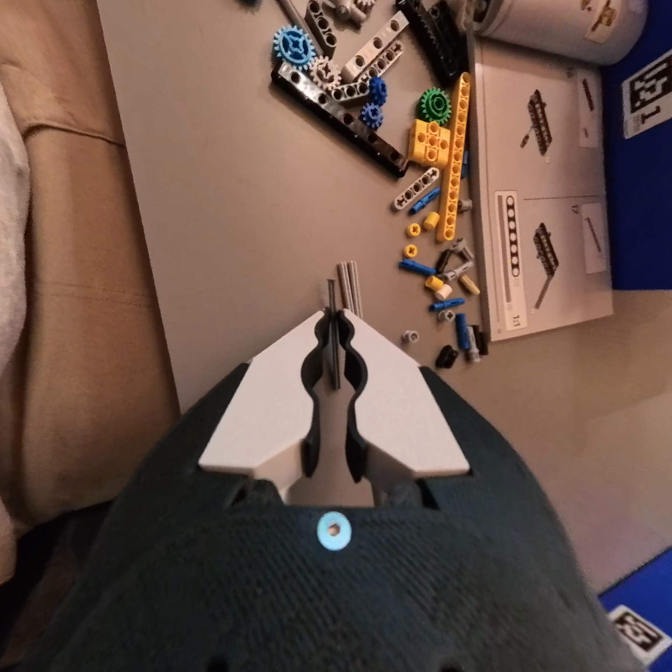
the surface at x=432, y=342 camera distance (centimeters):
18.7
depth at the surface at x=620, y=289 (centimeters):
23.0
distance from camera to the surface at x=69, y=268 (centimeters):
13.4
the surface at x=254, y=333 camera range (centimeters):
15.3
